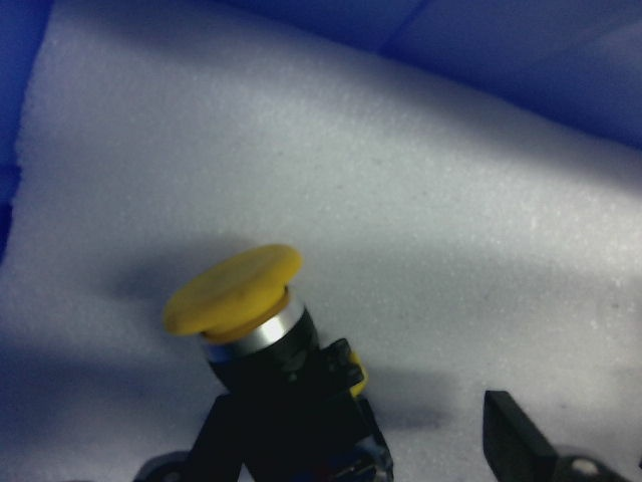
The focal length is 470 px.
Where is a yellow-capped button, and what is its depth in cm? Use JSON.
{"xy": [239, 293], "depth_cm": 11.5}
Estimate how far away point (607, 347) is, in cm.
16.1
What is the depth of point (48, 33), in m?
0.128
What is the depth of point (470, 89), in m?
0.143
